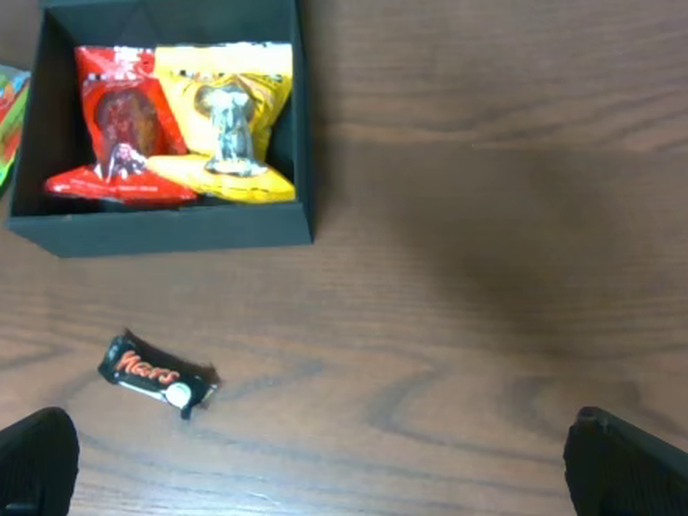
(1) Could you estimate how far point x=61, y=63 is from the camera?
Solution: Around 15.5 inches.
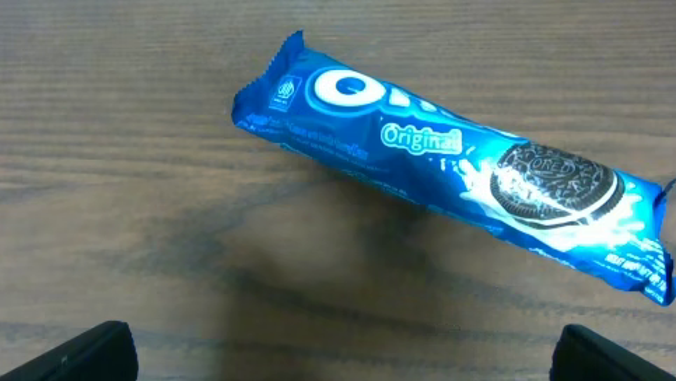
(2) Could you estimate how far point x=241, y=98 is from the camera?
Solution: Around 7.7 inches.
